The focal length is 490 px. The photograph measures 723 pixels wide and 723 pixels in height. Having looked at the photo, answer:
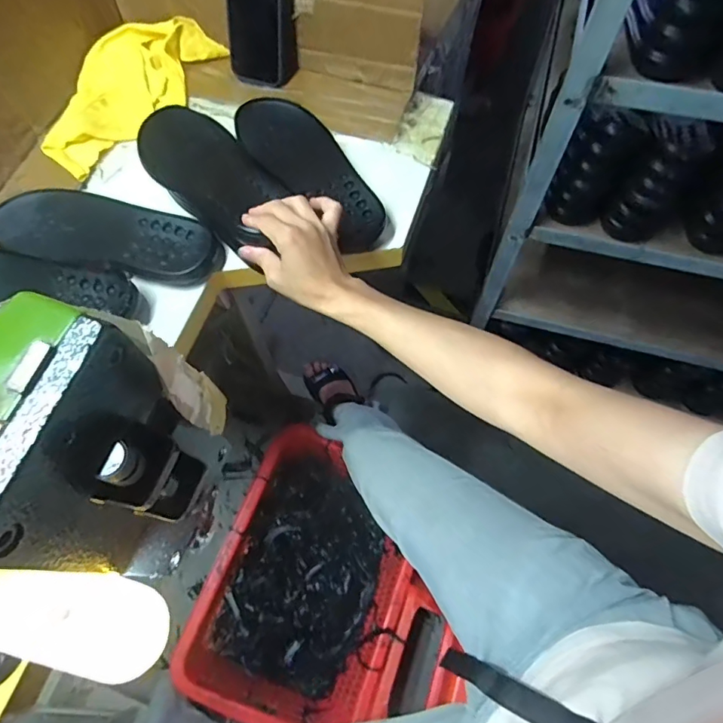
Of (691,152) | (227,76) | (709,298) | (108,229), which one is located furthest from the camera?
(709,298)

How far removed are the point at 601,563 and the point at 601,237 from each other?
0.479 m

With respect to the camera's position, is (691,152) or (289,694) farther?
(289,694)

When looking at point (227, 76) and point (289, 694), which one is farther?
point (289, 694)

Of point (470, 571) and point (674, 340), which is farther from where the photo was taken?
point (674, 340)

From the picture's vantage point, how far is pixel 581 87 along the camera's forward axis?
557 millimetres

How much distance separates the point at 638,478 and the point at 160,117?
651 mm

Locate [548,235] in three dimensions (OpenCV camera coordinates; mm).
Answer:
(288, -194, 770)

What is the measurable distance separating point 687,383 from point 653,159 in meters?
0.595

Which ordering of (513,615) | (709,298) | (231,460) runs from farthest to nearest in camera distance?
1. (231,460)
2. (709,298)
3. (513,615)

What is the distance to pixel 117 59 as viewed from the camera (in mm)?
716

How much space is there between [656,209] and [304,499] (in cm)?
86.7

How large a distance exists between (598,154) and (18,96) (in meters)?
0.783

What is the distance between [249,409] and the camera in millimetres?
1331

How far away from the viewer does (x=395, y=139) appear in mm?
661

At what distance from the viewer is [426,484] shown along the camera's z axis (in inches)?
24.22

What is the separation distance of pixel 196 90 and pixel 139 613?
76.6 centimetres

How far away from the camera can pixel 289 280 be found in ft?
1.533

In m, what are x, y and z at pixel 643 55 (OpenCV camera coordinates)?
(0.311, -0.339, 0.558)

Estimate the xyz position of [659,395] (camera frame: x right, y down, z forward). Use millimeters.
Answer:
(688, 80, 1153)

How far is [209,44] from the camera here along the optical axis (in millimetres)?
724

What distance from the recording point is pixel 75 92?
2.315 feet

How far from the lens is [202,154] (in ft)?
1.903
